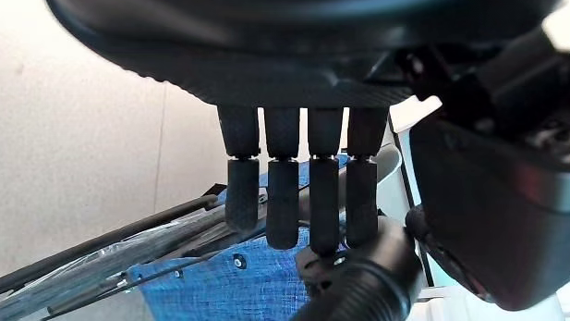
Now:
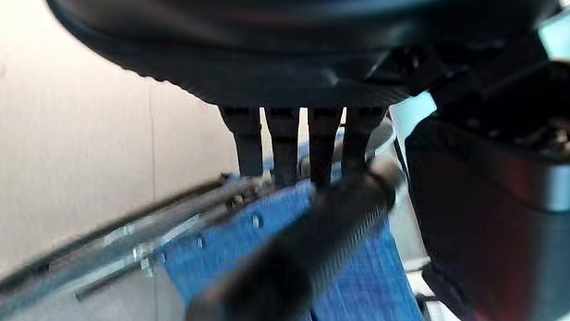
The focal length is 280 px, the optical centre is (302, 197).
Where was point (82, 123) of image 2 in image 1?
[92, 125]
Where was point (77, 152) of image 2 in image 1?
[82, 153]
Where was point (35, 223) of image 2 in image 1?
[31, 221]
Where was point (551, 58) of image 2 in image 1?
on the gripper
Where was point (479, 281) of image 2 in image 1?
on the gripper
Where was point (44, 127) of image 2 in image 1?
[53, 126]
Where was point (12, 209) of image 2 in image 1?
[9, 205]
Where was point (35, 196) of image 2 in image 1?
[34, 194]
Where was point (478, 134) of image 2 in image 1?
on the gripper
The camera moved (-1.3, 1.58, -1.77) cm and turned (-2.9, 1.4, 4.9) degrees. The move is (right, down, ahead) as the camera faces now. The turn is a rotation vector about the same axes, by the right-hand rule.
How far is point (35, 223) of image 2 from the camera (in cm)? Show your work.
In image 1: (31, 221)
Lens distortion: small
With the camera's turn undone = (31, 221) rotated by (2.9, -1.4, -4.9) degrees = (21, 231)
Disparity in x = 21 - 35 = -14 px
Pixels from centre = 21 - 302 = -281 px
Depth = (focal length · move right - pixels from centre · move ahead) / disparity = (280 · (-1.3) - (-281) · (-1.77)) / (-14) = (-364 - 497.37) / (-14) = -861.37 / (-14) = 61.5 cm
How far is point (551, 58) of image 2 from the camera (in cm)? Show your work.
In image 1: it moves with the camera, so can't triangulate
Depth ≈ 5.3 cm
